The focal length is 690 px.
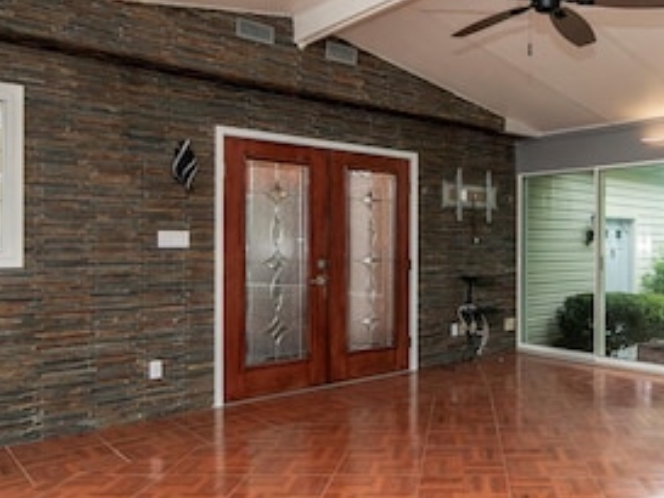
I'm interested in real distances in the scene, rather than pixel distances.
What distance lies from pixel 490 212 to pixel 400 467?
409 centimetres

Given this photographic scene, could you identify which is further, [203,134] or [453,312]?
[453,312]

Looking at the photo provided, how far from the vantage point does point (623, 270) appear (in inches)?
261

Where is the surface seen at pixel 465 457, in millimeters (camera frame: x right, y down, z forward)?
(805, 1234, 3940)

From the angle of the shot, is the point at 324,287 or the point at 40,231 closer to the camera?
the point at 40,231

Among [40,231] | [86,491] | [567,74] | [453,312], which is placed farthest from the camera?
[453,312]

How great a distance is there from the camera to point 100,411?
5.02m

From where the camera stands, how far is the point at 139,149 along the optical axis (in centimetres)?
520

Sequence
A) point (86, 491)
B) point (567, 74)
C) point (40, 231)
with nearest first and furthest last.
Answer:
point (86, 491) → point (40, 231) → point (567, 74)

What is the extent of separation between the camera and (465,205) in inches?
279

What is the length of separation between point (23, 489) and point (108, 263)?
1.69m

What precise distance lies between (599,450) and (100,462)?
2.93 m

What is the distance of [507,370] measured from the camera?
6.57 metres

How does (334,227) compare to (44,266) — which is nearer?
(44,266)

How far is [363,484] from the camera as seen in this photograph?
3.58m

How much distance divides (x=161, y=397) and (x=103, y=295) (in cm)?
86

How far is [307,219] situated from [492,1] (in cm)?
237

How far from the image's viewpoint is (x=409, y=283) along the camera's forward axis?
21.9 ft

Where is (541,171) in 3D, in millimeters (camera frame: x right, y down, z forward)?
(2362, -866, 7403)

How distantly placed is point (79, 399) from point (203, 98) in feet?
7.64

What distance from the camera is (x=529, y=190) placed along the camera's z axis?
25.0 feet

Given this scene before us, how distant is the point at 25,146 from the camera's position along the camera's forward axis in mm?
4767

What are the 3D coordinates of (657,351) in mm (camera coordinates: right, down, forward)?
(3194, 1000, 6249)
